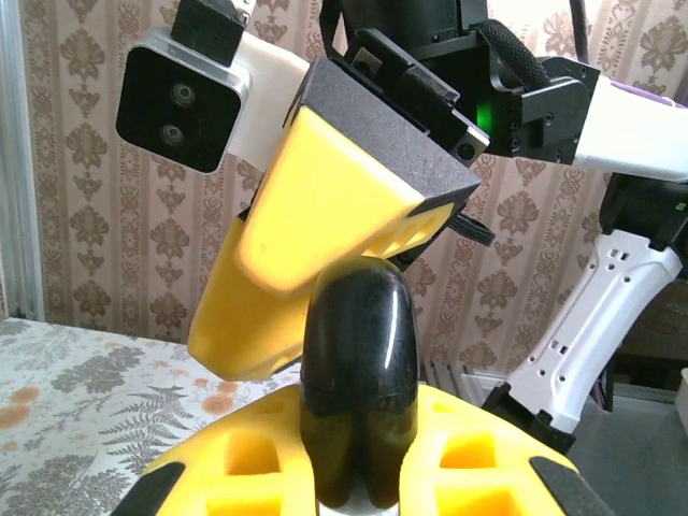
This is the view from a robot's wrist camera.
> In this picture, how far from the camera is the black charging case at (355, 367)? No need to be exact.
Roughly 64 millimeters.
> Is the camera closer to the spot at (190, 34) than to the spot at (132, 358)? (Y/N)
Y.
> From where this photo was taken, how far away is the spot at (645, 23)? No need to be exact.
Roughly 593 millimeters.
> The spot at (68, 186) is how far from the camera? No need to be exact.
Roughly 693 millimeters.
